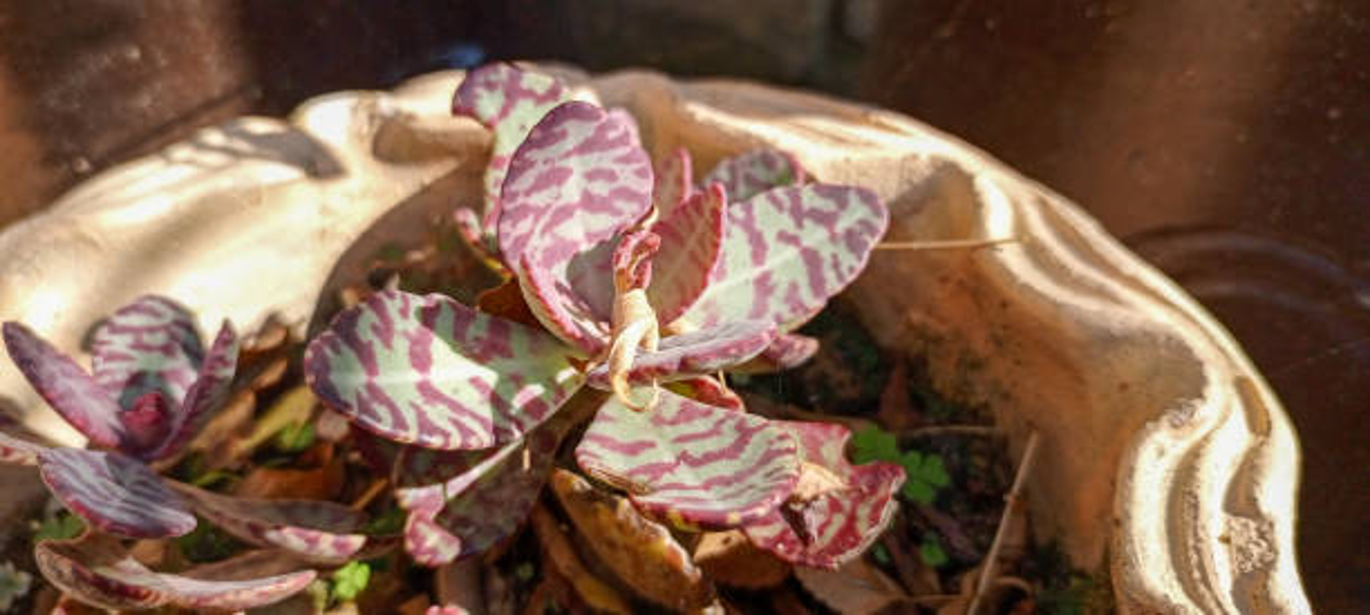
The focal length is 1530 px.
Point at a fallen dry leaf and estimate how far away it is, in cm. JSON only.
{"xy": [739, 562], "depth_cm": 31.3}
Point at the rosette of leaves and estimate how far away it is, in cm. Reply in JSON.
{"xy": [614, 334], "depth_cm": 28.4}
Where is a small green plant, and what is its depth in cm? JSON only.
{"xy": [907, 459], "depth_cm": 33.9}
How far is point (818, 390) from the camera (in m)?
0.360
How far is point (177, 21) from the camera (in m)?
0.456
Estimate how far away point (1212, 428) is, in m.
0.300
